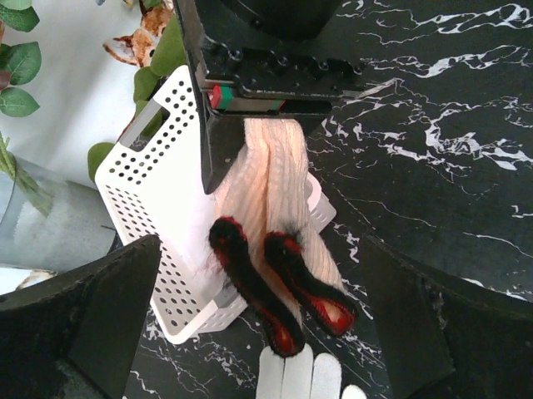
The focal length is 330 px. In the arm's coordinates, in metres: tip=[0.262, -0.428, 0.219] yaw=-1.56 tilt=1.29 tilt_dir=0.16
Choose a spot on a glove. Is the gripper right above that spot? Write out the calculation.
Glove: pixel (296, 377)
Going straight down, the gripper lands at: (362, 291)
Gap right in the picture ≈ -0.072 m
Gap up in the picture ≈ -0.078 m
Picture right, in the arm's axes = (cos(yaw), sin(yaw)) = (cos(-1.56), sin(-1.56)) = (0.011, -1.000)
Picture up, in the arm's axes = (-sin(yaw), cos(yaw)) = (1.000, 0.011)
Move = gap right × picture right + gap up × picture up = -0.072 × (0.011, -1.000) + (-0.078) × (1.000, 0.011) = (-0.079, 0.071) m
Target = tip + move = (0.262, -0.428) + (-0.079, 0.071) = (0.183, -0.357) m
Distance to move = √((-0.079)² + 0.071²) = 0.106 m
Lined up (within 0.02 m)? 0.106 ≥ 0.02, so no
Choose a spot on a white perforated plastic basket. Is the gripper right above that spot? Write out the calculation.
White perforated plastic basket: pixel (151, 189)
Going straight down, the gripper lands at: (362, 291)
Gap right in the picture ≈ -0.308 m
Gap up in the picture ≈ 0.175 m
Picture right, in the arm's axes = (cos(yaw), sin(yaw)) = (cos(-1.56), sin(-1.56)) = (0.011, -1.000)
Picture up, in the arm's axes = (-sin(yaw), cos(yaw)) = (1.000, 0.011)
Move = gap right × picture right + gap up × picture up = -0.308 × (0.011, -1.000) + 0.175 × (1.000, 0.011) = (0.172, 0.310) m
Target = tip + move = (0.262, -0.428) + (0.172, 0.310) = (0.434, -0.118) m
Distance to move = √(0.172² + 0.310²) = 0.355 m
Lined up (within 0.02 m)? 0.355 ≥ 0.02, so no
